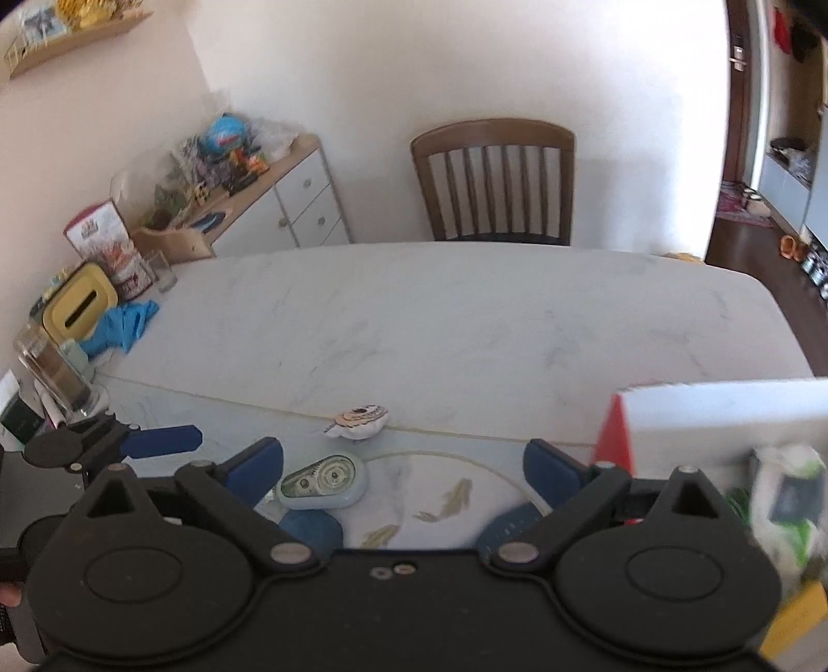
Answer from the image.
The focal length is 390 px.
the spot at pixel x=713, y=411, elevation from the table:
87 millimetres
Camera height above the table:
293 millimetres
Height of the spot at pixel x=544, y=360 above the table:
0 millimetres
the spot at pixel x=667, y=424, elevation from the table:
76 millimetres
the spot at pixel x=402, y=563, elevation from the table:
231 millimetres
